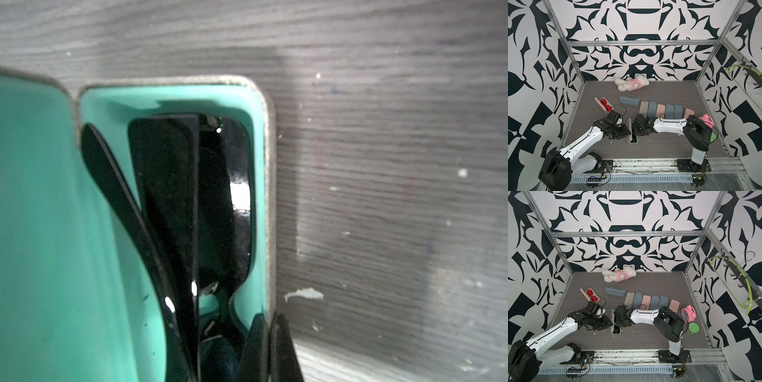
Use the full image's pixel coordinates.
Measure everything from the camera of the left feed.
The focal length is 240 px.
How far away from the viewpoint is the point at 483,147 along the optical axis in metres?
0.057

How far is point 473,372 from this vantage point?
7.2 centimetres

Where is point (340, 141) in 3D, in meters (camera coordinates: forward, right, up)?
(0.072, 0.027, 0.014)

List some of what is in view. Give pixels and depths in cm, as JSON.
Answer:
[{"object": "dark wood-grain tabletop", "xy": [463, 158], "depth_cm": 6.0}]

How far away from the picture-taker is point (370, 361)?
0.087 meters

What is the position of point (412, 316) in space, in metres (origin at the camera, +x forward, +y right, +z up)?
(0.076, 0.054, -0.040)

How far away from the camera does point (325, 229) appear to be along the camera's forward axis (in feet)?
0.269

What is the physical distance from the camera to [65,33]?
0.111 meters

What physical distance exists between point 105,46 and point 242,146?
0.073 meters

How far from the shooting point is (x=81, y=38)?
10.7 centimetres

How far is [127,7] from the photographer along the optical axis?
0.093m

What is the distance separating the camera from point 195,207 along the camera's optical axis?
3.47 inches

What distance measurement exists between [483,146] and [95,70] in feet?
0.466

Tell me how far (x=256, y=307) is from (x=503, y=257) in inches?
3.13

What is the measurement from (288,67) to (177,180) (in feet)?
0.169
